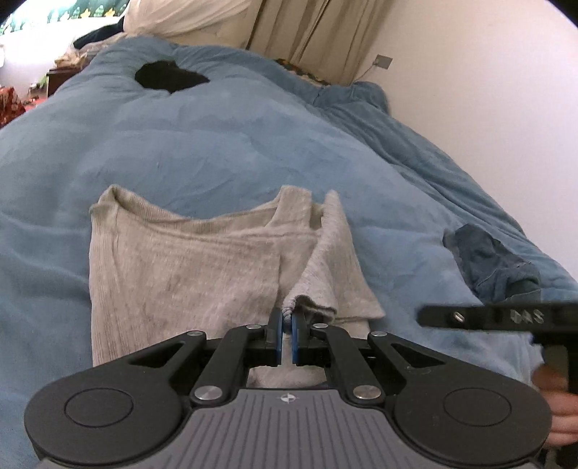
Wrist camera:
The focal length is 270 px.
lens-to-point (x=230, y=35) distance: 1141 millimeters
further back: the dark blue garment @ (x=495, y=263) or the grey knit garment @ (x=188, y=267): The dark blue garment
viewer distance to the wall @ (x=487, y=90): 758 millimeters
